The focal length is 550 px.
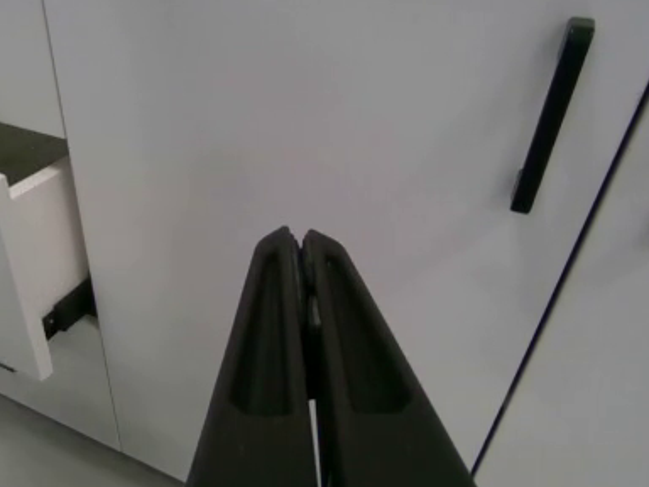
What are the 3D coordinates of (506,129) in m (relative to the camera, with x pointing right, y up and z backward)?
(0.105, 0.067, -0.340)

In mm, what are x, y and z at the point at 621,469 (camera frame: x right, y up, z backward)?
(229, -176, -449)

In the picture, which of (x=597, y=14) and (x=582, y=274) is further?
(x=582, y=274)

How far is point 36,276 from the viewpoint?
0.48m

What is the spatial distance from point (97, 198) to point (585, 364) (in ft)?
1.35

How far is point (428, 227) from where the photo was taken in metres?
0.39

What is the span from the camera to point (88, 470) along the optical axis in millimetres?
730

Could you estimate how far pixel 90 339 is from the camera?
0.58 m

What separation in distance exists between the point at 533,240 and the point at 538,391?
5.22 inches

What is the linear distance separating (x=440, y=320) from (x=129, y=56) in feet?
0.99

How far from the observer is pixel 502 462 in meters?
0.48

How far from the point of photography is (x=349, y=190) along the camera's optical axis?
15.35 inches

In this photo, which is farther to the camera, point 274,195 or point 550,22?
point 274,195

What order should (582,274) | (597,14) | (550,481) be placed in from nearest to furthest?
1. (597,14)
2. (582,274)
3. (550,481)

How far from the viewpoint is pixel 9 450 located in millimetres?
742

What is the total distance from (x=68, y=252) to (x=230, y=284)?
0.18 metres

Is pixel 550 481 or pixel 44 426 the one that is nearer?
pixel 550 481

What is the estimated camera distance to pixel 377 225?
0.40m

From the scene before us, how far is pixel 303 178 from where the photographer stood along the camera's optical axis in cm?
39.5

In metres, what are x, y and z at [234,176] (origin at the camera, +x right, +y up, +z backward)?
(-0.070, 0.050, -0.412)

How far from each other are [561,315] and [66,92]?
0.41 metres

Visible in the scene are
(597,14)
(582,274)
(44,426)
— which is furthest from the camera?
(44,426)

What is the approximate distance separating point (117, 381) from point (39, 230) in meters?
0.22
